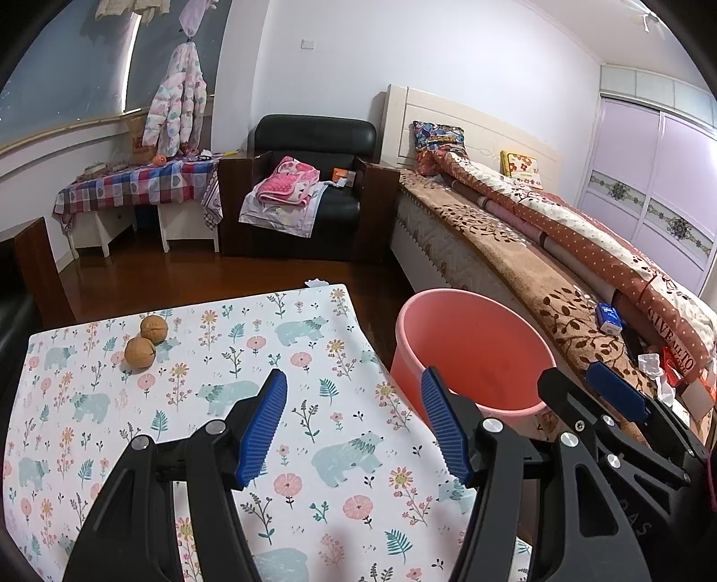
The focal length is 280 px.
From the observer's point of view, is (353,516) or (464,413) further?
(353,516)

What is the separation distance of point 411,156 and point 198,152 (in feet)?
4.657

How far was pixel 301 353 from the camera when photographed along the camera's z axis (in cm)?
30.3

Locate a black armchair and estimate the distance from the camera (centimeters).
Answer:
(314,179), 136.5 centimeters

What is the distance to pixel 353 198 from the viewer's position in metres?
1.347

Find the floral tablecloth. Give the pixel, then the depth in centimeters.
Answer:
[179,403], 21.8 centimeters

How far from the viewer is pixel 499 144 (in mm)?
1689

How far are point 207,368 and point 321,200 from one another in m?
1.176

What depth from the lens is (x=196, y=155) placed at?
130.0 centimetres

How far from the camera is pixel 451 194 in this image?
1149 millimetres

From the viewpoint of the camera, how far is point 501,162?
176.8cm

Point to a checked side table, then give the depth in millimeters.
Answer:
(139, 184), 1034 millimeters

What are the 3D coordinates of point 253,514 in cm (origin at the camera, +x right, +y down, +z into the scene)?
(-7.8, 16.0, 15.4)

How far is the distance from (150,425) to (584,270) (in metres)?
0.924

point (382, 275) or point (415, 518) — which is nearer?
point (415, 518)

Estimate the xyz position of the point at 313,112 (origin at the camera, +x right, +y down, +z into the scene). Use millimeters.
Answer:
(-301, -1336, 1578)

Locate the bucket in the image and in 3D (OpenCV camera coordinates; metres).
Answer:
(471, 349), at (0.190, 0.076, 0.426)

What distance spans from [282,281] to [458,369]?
1005mm

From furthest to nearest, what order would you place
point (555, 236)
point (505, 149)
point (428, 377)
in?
point (505, 149)
point (555, 236)
point (428, 377)

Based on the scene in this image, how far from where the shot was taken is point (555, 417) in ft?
1.333

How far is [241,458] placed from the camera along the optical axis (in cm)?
6.7
